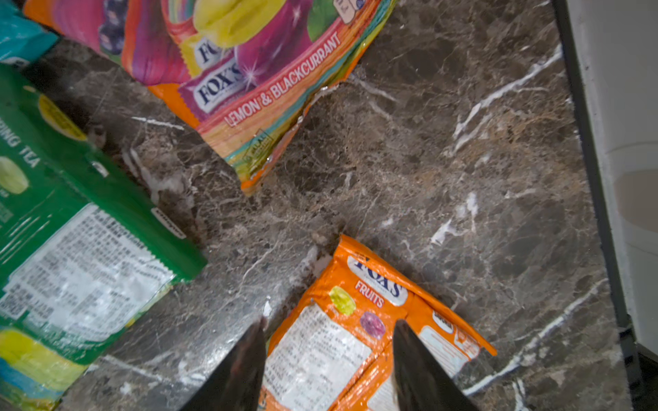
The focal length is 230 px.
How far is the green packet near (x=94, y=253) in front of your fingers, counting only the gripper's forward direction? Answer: 4 cm
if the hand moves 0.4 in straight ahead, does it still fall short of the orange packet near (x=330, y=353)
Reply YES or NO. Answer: YES
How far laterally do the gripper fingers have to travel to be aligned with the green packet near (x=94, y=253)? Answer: Left by 12 cm
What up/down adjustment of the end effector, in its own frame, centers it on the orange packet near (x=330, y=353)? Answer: Down by 5 cm
